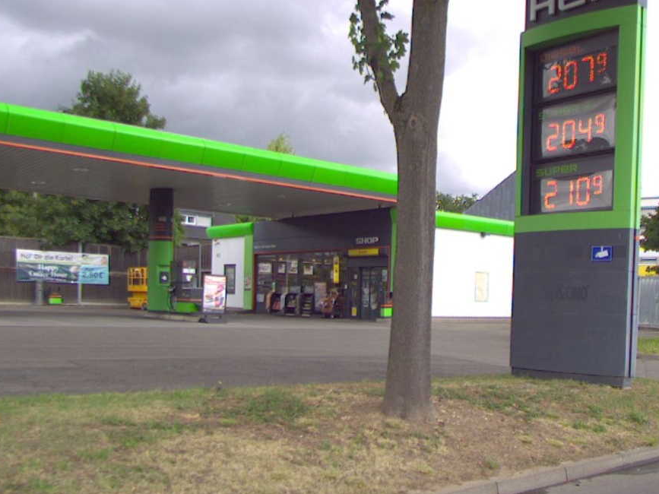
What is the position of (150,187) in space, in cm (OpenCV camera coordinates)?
(-650, -206, 2806)

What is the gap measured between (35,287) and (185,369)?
3199 cm

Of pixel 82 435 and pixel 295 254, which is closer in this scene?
pixel 82 435

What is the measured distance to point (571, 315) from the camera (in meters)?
11.3

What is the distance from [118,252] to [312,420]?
127 feet

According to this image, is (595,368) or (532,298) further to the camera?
(532,298)

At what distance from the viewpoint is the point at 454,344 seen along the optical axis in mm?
19484

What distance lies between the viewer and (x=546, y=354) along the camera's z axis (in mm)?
11527

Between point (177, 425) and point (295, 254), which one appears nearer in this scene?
point (177, 425)

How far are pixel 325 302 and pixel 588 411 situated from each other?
904 inches

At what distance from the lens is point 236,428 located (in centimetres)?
705

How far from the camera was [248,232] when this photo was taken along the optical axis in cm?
3755

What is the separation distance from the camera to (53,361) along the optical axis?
37.5ft

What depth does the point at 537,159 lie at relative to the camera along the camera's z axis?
40.8ft

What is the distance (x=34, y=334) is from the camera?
618 inches

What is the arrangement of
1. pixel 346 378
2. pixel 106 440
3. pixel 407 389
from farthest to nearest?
1. pixel 346 378
2. pixel 407 389
3. pixel 106 440

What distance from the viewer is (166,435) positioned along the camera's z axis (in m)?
6.43

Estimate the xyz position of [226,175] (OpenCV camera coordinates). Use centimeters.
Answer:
(-330, -216, 2482)

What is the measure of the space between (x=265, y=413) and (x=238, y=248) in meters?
31.2

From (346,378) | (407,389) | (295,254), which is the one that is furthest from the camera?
(295,254)

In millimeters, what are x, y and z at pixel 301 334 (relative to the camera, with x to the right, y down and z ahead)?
(-706, 2187, 19342)

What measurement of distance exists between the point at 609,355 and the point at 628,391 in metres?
1.09

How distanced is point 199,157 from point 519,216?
13.5 metres
